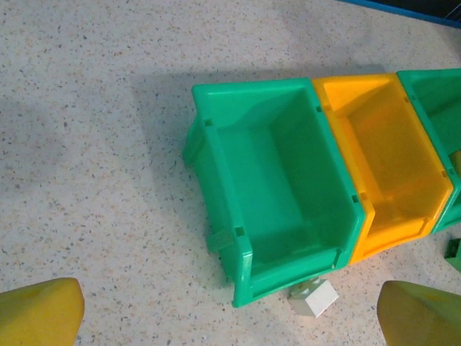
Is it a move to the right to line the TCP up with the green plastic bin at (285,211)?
yes
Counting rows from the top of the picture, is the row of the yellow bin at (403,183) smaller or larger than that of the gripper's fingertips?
The row number is smaller for the yellow bin at (403,183).
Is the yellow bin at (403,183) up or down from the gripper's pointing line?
You'd move down.
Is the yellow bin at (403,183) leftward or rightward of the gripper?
right
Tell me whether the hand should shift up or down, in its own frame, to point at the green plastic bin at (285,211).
It's down in the gripper's frame.
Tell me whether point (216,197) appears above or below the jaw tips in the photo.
In the photo, point (216,197) is above the jaw tips.
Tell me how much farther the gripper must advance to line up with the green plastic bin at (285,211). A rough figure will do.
About 8 in along the axis.
